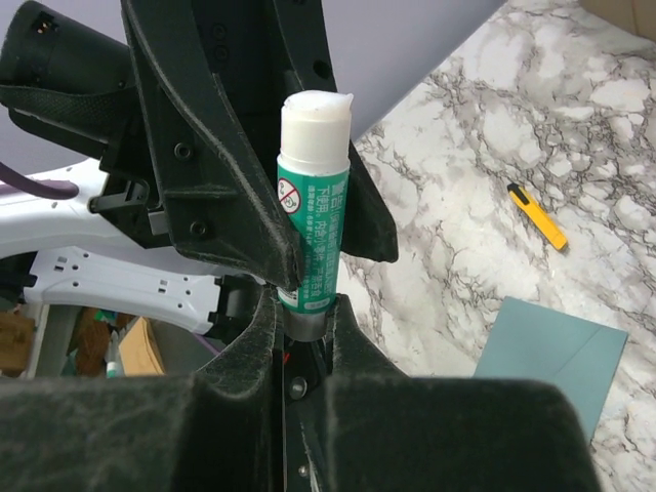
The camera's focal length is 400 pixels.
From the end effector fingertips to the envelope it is 321mm.
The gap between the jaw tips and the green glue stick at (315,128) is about 73mm.
